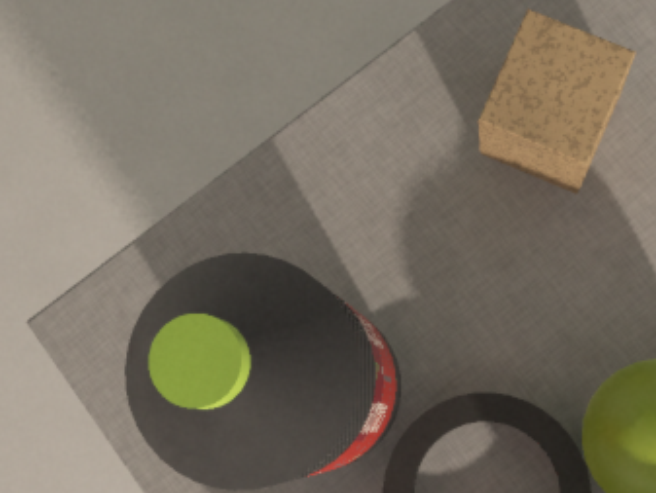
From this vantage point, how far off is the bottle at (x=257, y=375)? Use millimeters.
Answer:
468
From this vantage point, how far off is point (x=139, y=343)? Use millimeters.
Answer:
513
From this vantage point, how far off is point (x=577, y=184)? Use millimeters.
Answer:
718
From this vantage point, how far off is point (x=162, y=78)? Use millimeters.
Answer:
1445
